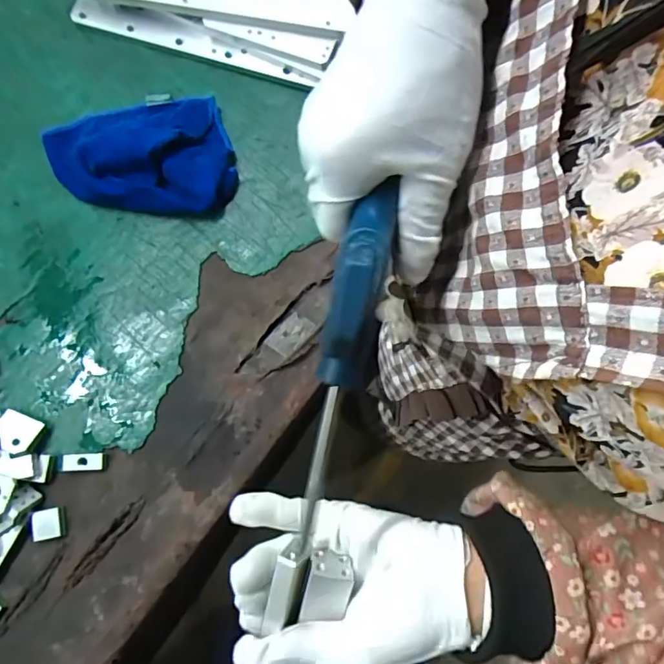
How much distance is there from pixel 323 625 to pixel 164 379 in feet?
0.964

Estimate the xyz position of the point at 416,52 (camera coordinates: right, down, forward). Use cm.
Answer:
(3.4, -11.0, 19.7)

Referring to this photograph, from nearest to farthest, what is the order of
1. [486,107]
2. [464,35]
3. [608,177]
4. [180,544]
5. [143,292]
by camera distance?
1. [608,177]
2. [464,35]
3. [486,107]
4. [180,544]
5. [143,292]

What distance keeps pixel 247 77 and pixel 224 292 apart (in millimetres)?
250

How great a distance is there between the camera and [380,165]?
207mm

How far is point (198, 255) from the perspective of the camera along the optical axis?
0.522 meters

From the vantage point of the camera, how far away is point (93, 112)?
1.811ft

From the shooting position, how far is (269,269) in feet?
1.697

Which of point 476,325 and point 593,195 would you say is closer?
point 593,195

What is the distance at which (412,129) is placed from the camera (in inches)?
7.95

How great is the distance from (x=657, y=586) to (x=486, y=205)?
0.685 ft

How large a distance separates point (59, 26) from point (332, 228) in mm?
550

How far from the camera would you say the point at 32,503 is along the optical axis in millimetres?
460

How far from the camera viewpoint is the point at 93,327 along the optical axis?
50.4 cm

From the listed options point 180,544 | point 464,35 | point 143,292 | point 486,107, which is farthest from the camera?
point 143,292

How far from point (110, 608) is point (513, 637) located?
0.362 m

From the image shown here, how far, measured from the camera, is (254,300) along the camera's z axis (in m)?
0.512

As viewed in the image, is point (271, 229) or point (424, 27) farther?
point (271, 229)

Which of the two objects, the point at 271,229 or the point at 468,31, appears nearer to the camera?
the point at 468,31

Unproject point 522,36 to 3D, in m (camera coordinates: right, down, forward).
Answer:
(0.078, -0.121, 0.205)

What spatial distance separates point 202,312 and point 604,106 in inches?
15.88

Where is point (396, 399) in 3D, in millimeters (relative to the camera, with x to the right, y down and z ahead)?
(66, 69, 512)

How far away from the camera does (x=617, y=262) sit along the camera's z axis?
0.171 m
